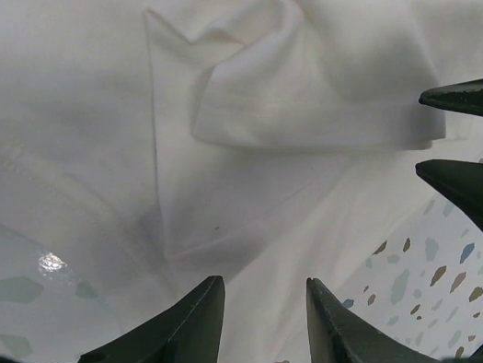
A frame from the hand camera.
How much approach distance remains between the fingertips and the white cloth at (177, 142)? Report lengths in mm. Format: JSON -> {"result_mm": 40}
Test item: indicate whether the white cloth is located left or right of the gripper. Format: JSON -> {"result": "left"}
